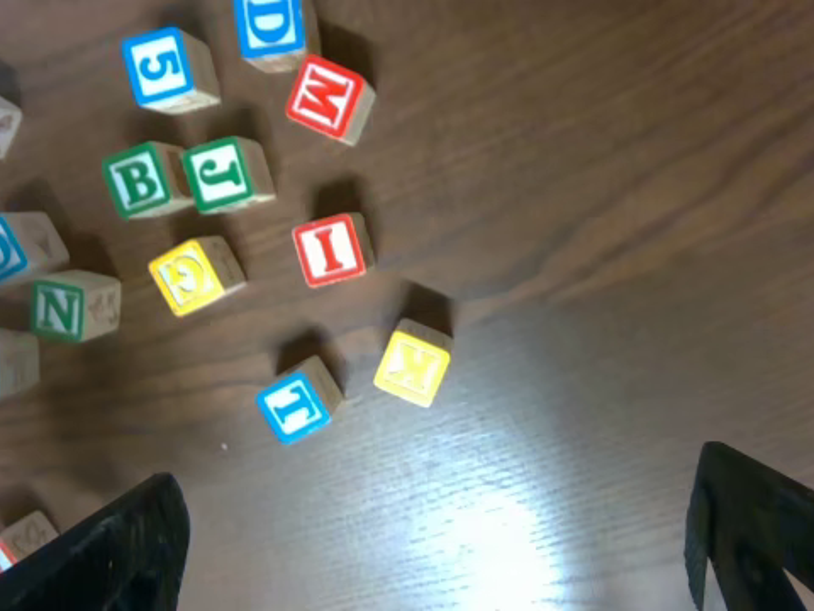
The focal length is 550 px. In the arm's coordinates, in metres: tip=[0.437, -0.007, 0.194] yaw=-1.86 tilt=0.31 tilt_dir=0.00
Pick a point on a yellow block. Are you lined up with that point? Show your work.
Yellow block: pixel (414, 365)
Where the gripper would land: (459, 320)
Error right in the picture ≈ -0.021 m
Error up in the picture ≈ -0.019 m
Picture right, in the arm's axes = (cos(yaw), sin(yaw)) = (cos(-1.86), sin(-1.86)) = (-0.285, -0.958)
Picture up, in the arm's axes = (-sin(yaw), cos(yaw)) = (0.958, -0.285)
Move = error right × picture right + error up × picture up = -0.021 × (-0.285, -0.958) + (-0.019) × (0.958, -0.285) = (-0.012, 0.026) m
Target = tip + move = (0.437, -0.007) + (-0.012, 0.026) = (0.425, 0.019) m
Length of the move = √((-0.012)² + 0.026²) = 0.029 m
Lined up (within 0.02 m)? 0.029 ≥ 0.02, so no
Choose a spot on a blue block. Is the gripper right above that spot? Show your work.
Blue block: pixel (294, 409)
Where the gripper would land: (459, 320)
Error right in the picture ≈ -0.083 m
Error up in the picture ≈ -0.043 m
Picture right, in the arm's axes = (cos(yaw), sin(yaw)) = (cos(-1.86), sin(-1.86)) = (-0.285, -0.958)
Picture up, in the arm's axes = (-sin(yaw), cos(yaw)) = (0.958, -0.285)
Move = error right × picture right + error up × picture up = -0.083 × (-0.285, -0.958) + (-0.043) × (0.958, -0.285) = (-0.018, 0.092) m
Target = tip + move = (0.437, -0.007) + (-0.018, 0.092) = (0.419, 0.085) m
Length of the move = √((-0.018)² + 0.092²) = 0.094 m
Lined up (within 0.02 m)? 0.094 ≥ 0.02, so no
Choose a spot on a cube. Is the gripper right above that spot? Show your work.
Cube: pixel (168, 58)
Where the gripper would land: (459, 320)
Error right in the picture ≈ -0.136 m
Error up in the picture ≈ 0.127 m
Picture right, in the arm's axes = (cos(yaw), sin(yaw)) = (cos(-1.86), sin(-1.86)) = (-0.285, -0.958)
Picture up, in the arm's axes = (-sin(yaw), cos(yaw)) = (0.958, -0.285)
Move = error right × picture right + error up × picture up = -0.136 × (-0.285, -0.958) + 0.127 × (0.958, -0.285) = (0.160, 0.094) m
Target = tip + move = (0.437, -0.007) + (0.160, 0.094) = (0.597, 0.087) m
Length of the move = √(0.160² + 0.094²) = 0.186 m
Lined up (within 0.02 m)? 0.186 ≥ 0.02, so no
